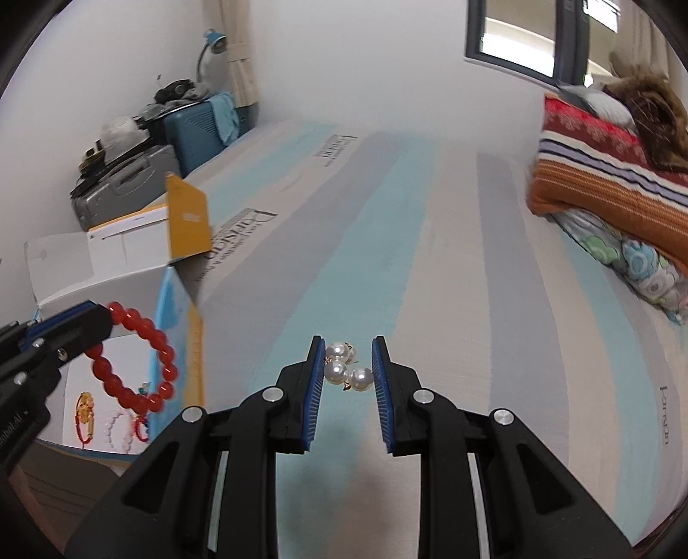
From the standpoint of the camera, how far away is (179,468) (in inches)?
1.69

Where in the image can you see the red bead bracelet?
(133, 357)

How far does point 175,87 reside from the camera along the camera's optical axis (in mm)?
694

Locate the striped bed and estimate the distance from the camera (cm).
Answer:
(452, 257), 49.7 cm

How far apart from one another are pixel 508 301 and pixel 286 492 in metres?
0.450

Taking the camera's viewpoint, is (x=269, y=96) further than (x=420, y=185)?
Yes

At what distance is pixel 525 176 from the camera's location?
80.5 cm

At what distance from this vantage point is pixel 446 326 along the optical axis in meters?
0.375

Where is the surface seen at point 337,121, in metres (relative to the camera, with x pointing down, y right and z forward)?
(-0.716, -0.061, 1.045)

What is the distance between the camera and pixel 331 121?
1.050m

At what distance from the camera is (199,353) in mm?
314

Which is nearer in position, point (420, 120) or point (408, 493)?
point (408, 493)

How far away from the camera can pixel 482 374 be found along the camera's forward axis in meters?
0.314

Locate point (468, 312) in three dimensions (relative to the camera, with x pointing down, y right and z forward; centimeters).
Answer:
(5.2, 18.8, 39.6)

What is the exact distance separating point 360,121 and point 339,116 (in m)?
0.101

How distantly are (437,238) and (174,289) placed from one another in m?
0.495

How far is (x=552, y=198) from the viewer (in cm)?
59.8

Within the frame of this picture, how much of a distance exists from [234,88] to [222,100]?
0.270ft

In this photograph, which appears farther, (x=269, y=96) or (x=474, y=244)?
(x=269, y=96)
